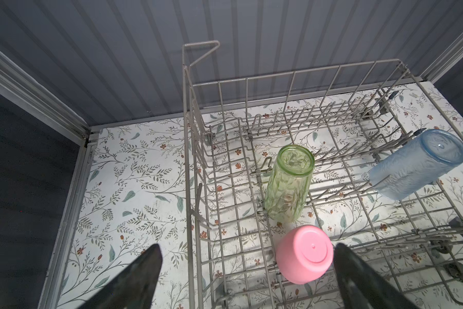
Aligning the TCP with the pink cup requires a shift to the right.
Looking down the gripper's axis, the fingertips are behind the pink cup by 10.3 centimeters.
